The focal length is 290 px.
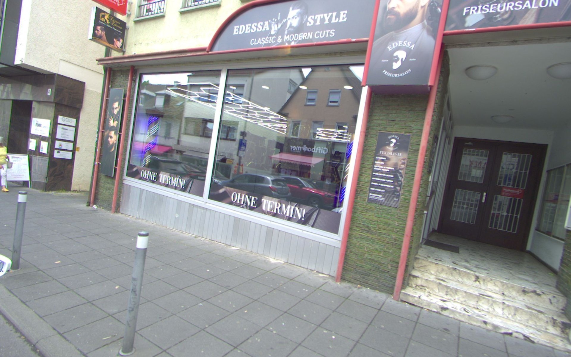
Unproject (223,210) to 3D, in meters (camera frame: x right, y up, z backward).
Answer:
(-1.19, -0.43, -5.46)

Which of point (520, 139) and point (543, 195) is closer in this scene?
point (543, 195)

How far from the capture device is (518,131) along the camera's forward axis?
22.1 ft

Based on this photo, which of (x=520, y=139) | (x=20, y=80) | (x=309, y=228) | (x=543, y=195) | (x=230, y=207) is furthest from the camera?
(x=20, y=80)

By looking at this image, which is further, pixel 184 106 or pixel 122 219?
pixel 184 106

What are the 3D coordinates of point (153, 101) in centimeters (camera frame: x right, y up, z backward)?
(-342, 209, -751)

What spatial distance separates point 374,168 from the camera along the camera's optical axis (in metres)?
4.05

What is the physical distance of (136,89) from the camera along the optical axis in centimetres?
709

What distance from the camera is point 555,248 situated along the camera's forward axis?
503 centimetres

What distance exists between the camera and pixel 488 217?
6.94 metres

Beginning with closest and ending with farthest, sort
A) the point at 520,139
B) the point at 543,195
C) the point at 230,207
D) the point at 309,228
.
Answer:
the point at 309,228
the point at 230,207
the point at 543,195
the point at 520,139

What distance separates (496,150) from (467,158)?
1517 millimetres

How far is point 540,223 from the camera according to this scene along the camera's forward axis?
604 cm

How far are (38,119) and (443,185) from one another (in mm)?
12864

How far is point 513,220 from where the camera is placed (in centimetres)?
668

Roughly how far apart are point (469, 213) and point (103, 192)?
32.9 ft

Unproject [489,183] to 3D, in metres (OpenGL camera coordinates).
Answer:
(4.80, 0.07, -6.95)

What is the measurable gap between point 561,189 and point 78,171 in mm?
13077

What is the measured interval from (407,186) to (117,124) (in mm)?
6793

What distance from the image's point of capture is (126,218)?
22.2ft

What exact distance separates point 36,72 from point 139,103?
16.8ft

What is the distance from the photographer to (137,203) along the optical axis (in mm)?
6877

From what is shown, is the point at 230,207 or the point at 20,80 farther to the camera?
the point at 20,80
